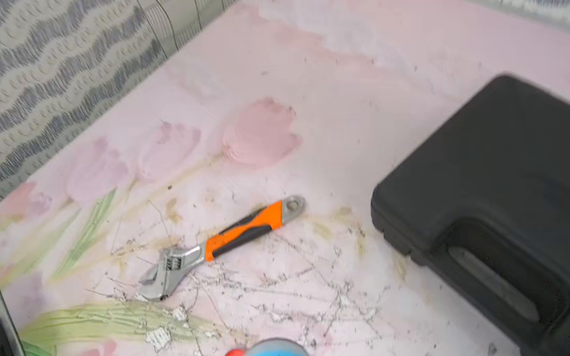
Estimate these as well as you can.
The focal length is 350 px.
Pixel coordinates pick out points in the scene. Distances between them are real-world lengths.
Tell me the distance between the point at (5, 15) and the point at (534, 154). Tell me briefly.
Just about 62.1 centimetres.
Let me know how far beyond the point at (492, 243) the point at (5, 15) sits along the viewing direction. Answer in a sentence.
The point at (5, 15) sits 17.4 centimetres further back.
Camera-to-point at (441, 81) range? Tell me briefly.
Looks like 45.4 centimetres.
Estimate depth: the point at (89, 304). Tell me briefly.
Estimated at 38.4 centimetres.
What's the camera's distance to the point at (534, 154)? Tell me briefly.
30.4 centimetres, roughly.
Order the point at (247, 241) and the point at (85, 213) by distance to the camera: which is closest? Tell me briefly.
The point at (247, 241), I think.
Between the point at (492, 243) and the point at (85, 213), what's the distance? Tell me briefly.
Just about 47.5 centimetres.
